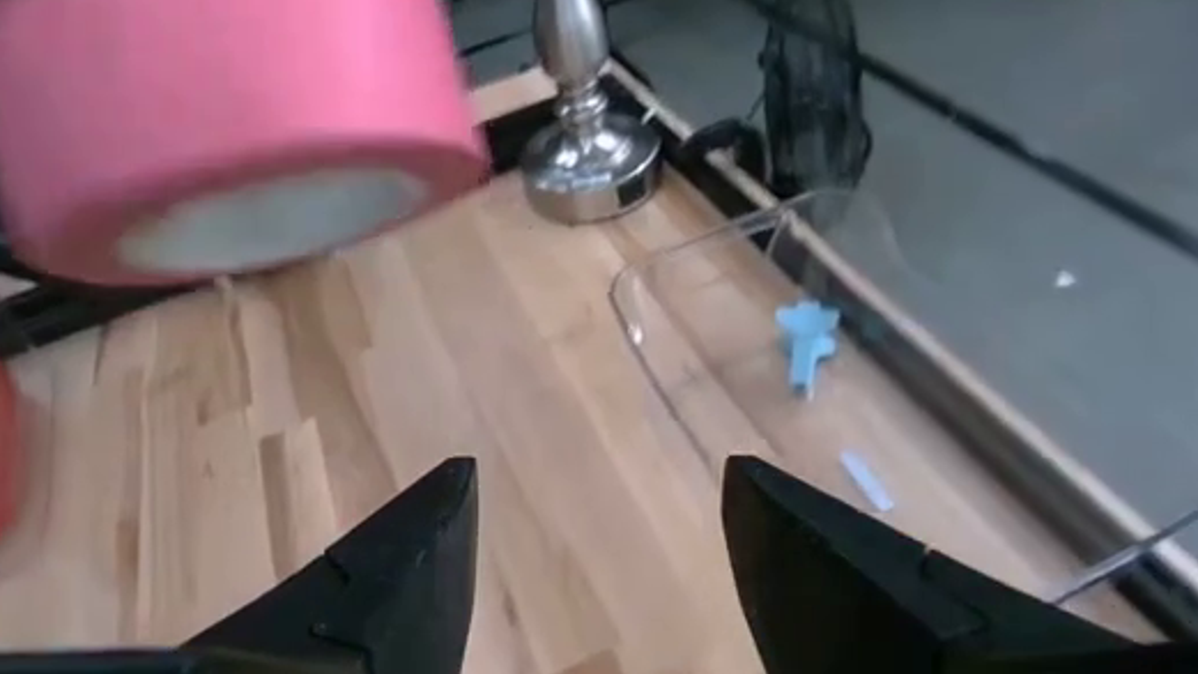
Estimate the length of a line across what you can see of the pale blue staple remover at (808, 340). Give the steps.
Actual size ~ 6.1 cm
Edge pixels: (808, 300), (808, 396)
Size in the image = 396 - 300 = 96 px
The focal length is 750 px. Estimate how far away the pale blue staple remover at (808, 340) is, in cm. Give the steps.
Distance = focal length * actual size / size in the image = 750 * 6.1 / 96 = 47.7 cm
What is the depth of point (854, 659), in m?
0.071
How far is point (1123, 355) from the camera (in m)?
1.452
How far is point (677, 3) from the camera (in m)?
2.996
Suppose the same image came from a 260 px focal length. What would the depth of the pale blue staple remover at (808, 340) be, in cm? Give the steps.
Distance = focal length * actual size / size in the image = 260 * 6.1 / 96 = 16.5 cm
